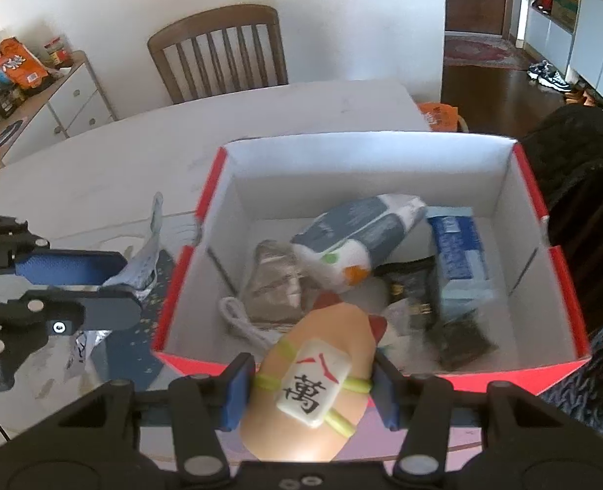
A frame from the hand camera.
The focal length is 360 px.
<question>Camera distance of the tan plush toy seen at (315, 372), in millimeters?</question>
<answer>About 108 millimeters.</answer>
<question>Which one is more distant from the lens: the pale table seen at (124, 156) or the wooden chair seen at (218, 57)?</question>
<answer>The wooden chair sits farther back.</answer>
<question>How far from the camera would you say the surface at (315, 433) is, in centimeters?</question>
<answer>The surface at (315, 433) sits about 10.2 centimeters away.</answer>
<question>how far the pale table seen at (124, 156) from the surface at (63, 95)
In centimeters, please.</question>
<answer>~71.8 centimeters</answer>
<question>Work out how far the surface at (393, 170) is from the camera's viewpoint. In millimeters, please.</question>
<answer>I'd estimate 326 millimeters.</answer>
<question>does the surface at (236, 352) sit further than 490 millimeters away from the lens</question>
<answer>No</answer>
